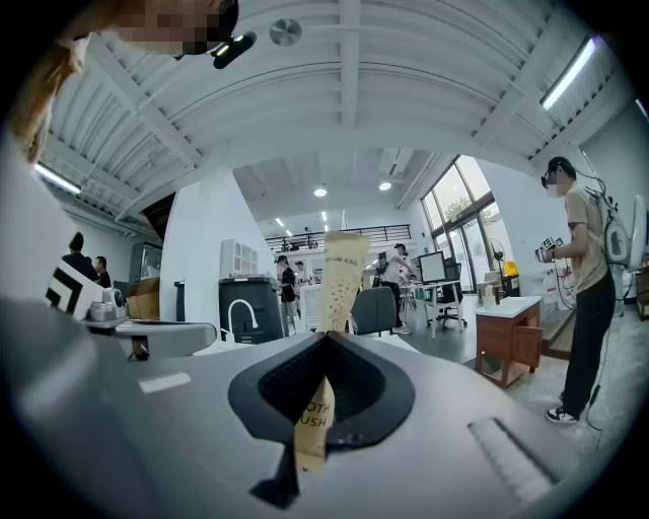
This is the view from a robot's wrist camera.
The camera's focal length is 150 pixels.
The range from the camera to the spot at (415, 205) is 18.8ft.
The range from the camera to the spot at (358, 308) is 4.1ft.
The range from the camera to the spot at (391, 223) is 21.5ft.
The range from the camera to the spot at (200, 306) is 3.4ft.
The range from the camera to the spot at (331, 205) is 21.1ft.
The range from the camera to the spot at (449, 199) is 13.1ft.
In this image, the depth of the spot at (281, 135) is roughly 4.4ft.
